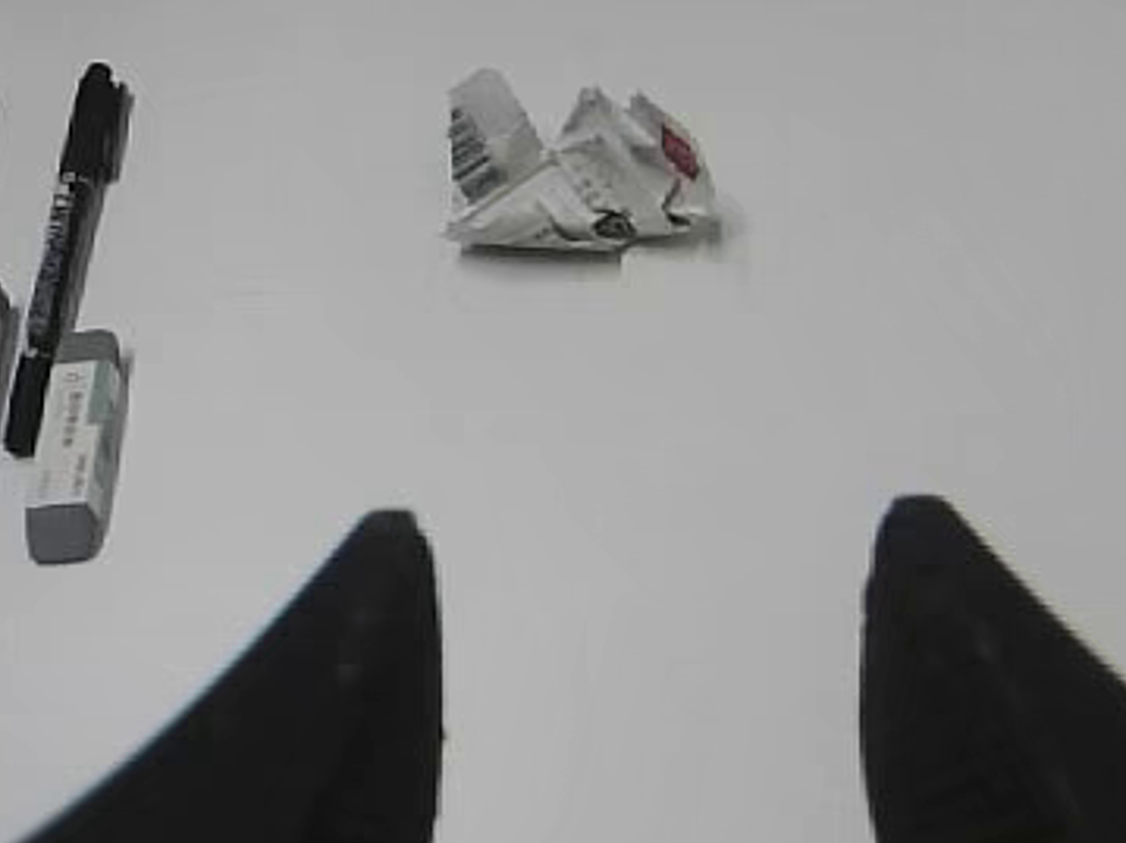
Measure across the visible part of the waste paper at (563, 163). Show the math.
True size: about 7.1 cm
Opposite edges: (448, 161), (705, 167)
Size in the image = sqrt((705 - 448)^2 + (167 - 161)^2) = 257 px
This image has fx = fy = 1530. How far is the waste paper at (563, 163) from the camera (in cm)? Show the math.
Depth = focal length * true size / size in the image = 1530 * 7.1 / 257 = 42.3 cm
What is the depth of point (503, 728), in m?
0.339
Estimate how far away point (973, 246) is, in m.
0.411
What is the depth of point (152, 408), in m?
0.395
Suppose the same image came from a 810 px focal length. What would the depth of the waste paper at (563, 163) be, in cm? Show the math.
Depth = focal length * true size / size in the image = 810 * 7.1 / 257 = 22.4 cm
